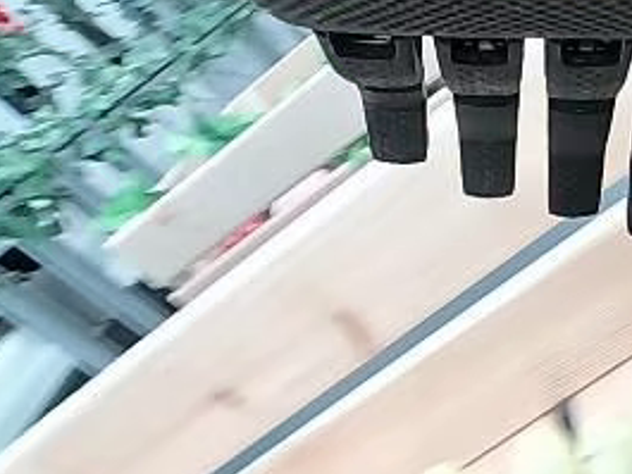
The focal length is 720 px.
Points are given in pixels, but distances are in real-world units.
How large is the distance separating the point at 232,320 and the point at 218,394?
4.0 cm

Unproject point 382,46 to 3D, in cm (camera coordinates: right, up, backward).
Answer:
(1.2, 3.3, -12.6)

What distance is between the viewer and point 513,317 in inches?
11.50

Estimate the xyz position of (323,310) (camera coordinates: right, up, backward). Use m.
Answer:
(0.004, -0.031, -0.314)

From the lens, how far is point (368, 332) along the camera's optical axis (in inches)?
12.34

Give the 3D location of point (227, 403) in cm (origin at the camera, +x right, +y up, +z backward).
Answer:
(-3.7, -7.4, -34.3)

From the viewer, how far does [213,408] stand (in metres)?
0.34

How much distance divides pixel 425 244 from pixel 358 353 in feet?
0.20

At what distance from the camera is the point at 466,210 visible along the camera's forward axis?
0.918 ft

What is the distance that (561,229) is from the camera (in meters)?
0.28

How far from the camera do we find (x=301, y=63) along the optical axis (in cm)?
92.9

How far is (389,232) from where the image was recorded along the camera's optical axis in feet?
0.95

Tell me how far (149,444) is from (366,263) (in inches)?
5.26

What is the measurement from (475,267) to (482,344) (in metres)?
0.04

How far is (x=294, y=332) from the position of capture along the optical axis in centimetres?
32.1

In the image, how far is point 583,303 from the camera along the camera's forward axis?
11.08 inches

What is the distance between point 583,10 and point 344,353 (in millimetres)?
257
